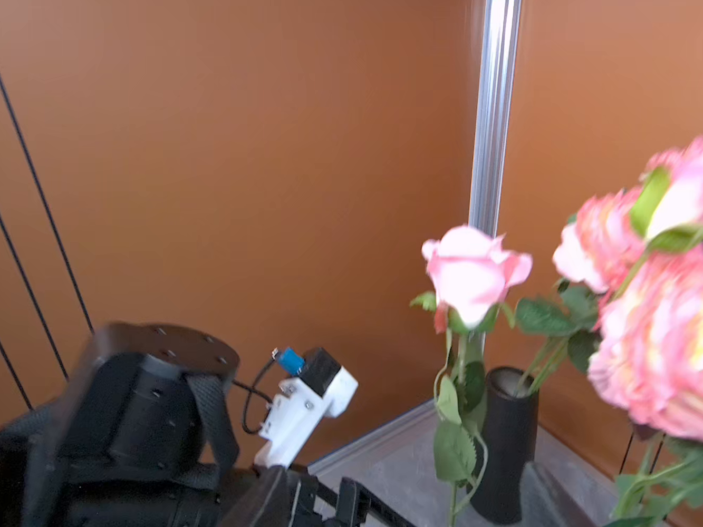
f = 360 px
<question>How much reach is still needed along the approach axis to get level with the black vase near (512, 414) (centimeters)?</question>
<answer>About 28.3 centimeters.</answer>
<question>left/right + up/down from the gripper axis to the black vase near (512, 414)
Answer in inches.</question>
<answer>The gripper should go 5.5 inches right and 10.6 inches down.</answer>
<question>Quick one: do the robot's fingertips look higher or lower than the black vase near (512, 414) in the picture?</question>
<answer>In the picture, the robot's fingertips appear lower than the black vase near (512, 414).</answer>
